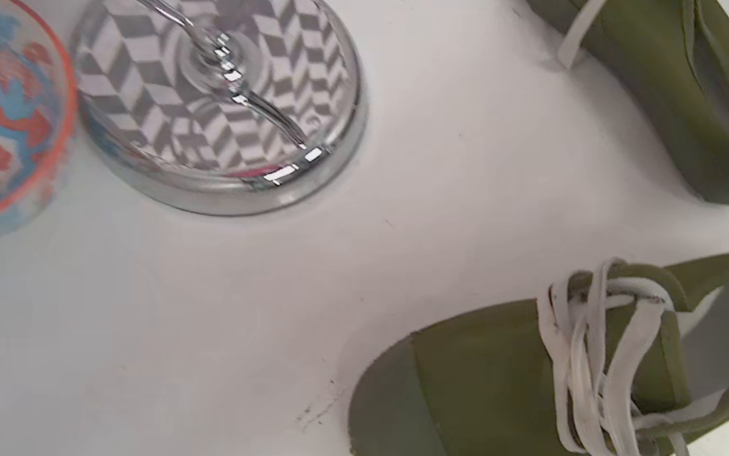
Pick the farther one: the surface at (x=671, y=180) or the surface at (x=721, y=275).
The surface at (x=671, y=180)
Camera-to-surface at (x=347, y=53) range?
351 millimeters
What's the range from the camera to the surface at (x=615, y=298)?
189 millimeters
How far does the surface at (x=678, y=40) lie from the point of view of this shot?
322 millimeters
Camera distance of the surface at (x=208, y=362)?
299 millimeters
